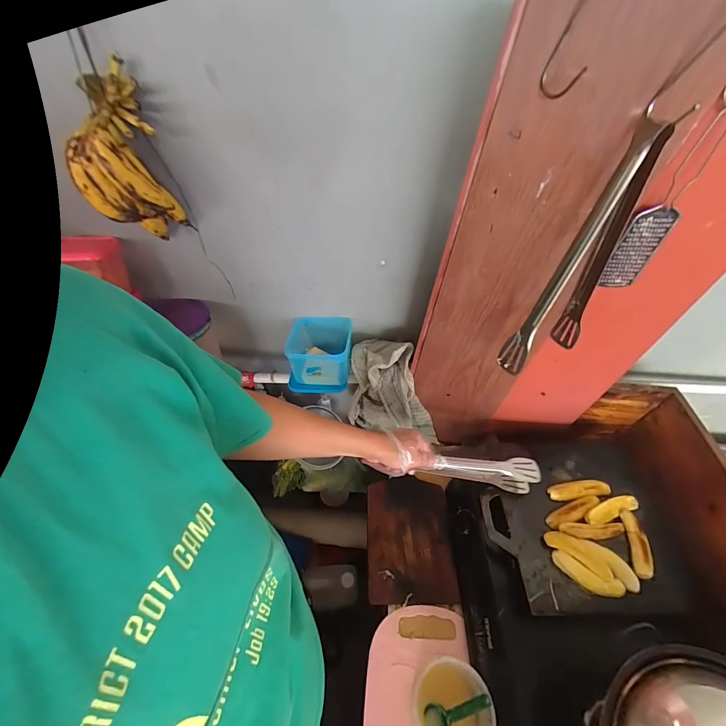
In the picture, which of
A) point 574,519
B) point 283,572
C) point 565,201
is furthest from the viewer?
point 574,519

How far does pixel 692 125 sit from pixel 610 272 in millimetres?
165

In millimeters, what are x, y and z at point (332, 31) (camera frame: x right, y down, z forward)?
(-25, -269, 274)

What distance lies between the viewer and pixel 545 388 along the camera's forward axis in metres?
0.685

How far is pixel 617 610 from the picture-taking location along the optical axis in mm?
525

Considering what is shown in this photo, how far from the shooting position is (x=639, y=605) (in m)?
0.526

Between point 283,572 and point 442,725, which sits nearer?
point 283,572

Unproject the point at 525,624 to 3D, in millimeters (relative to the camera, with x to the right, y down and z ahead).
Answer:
(286, 460, 595)

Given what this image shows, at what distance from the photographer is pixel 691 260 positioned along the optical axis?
448mm

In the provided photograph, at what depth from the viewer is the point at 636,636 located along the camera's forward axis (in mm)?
511

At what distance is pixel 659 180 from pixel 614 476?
543 mm

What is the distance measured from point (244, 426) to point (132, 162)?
0.408 meters

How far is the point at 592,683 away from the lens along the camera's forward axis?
0.521 meters

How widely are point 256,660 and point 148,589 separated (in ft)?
0.492

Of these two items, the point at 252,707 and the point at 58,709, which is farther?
the point at 252,707

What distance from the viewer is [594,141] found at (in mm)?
349

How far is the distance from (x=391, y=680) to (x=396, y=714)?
41mm

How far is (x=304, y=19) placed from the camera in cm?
30.7

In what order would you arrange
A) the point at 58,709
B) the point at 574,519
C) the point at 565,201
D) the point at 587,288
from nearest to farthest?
the point at 58,709 < the point at 565,201 < the point at 587,288 < the point at 574,519

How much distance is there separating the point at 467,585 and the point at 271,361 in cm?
63.5

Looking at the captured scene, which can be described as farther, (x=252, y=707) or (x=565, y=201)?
(x=565, y=201)

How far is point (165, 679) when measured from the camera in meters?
0.192

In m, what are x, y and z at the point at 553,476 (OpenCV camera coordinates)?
(0.377, 0.224, 0.670)
